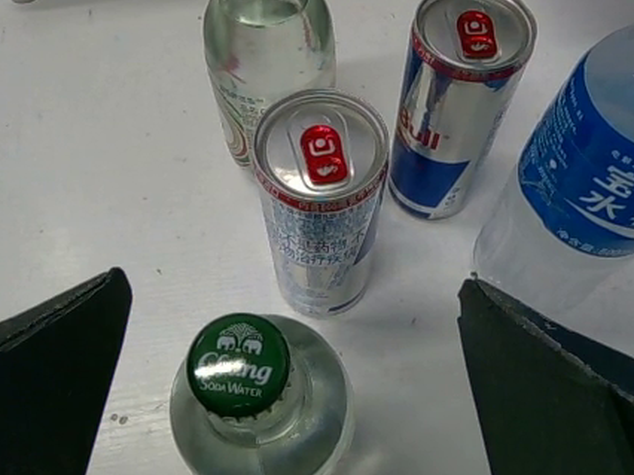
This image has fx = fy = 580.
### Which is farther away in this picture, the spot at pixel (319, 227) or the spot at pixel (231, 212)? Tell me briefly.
I'd go with the spot at pixel (231, 212).

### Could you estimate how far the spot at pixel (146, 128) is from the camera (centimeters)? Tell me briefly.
It's 38.5 cm away.

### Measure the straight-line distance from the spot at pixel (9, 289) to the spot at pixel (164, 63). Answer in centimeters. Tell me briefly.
That's roughly 18.4 cm.

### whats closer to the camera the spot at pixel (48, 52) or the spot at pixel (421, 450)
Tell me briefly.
the spot at pixel (421, 450)

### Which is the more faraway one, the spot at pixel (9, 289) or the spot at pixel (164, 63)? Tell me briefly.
The spot at pixel (164, 63) is further.

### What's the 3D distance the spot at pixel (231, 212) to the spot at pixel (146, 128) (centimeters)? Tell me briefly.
Roughly 8.8 cm in a straight line.

